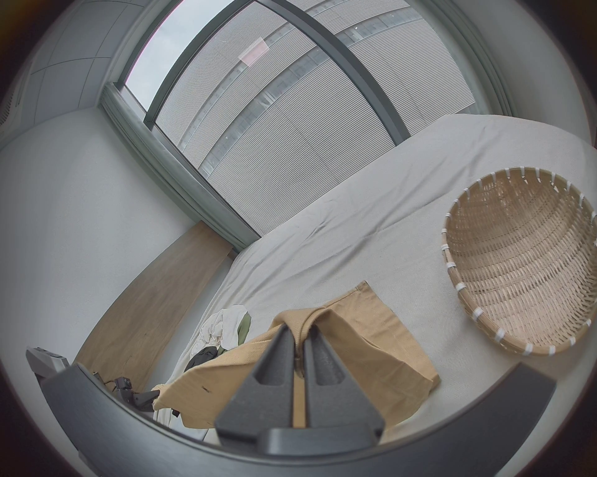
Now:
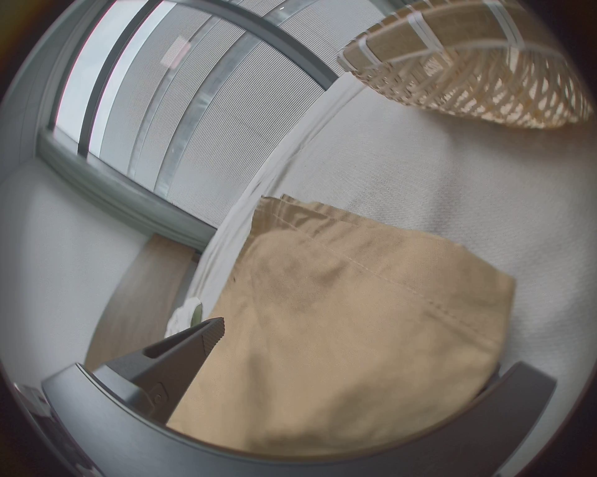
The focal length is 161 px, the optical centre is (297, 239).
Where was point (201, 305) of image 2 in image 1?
[248, 315]
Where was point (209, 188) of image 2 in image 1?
[263, 197]
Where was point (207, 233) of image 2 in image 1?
[249, 237]
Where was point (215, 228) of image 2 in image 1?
[259, 235]
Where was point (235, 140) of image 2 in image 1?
[299, 162]
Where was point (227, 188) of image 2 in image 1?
[279, 203]
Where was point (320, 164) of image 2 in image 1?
[396, 269]
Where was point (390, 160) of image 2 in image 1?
[437, 309]
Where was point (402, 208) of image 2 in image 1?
[431, 340]
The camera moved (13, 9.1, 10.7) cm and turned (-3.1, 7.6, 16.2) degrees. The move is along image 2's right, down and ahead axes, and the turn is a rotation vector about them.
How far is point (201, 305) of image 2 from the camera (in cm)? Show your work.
Same point in image 1: (248, 315)
Lens distortion: too large to triangulate
Depth by eye ≈ 41.8 cm
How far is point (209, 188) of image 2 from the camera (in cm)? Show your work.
Same point in image 1: (263, 197)
Lens distortion: too large to triangulate
Depth by eye ≈ 107.3 cm
